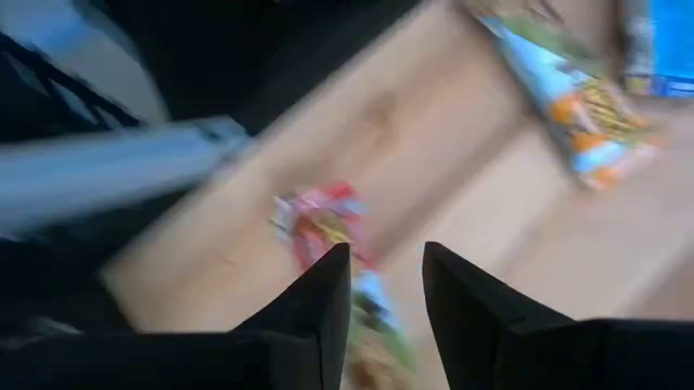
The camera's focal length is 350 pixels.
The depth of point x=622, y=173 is 0.180 m.
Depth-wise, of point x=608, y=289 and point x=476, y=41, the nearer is point x=608, y=289.
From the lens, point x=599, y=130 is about 0.179 m away.
